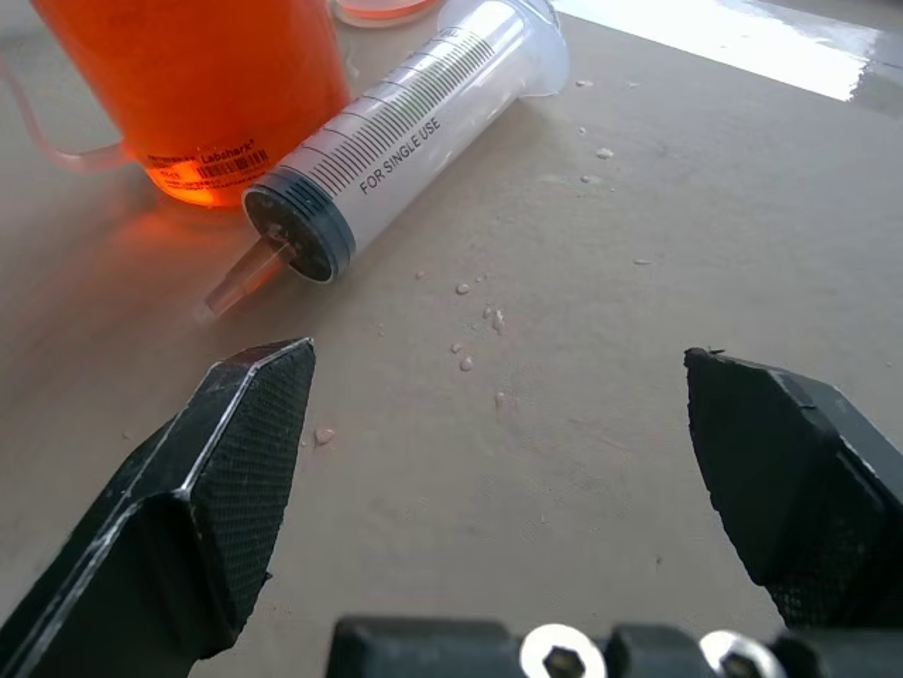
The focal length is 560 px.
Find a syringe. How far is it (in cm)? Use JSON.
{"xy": [333, 194], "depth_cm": 18.0}
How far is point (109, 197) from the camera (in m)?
0.232
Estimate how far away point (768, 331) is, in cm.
17.2
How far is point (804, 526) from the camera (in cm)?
6.9
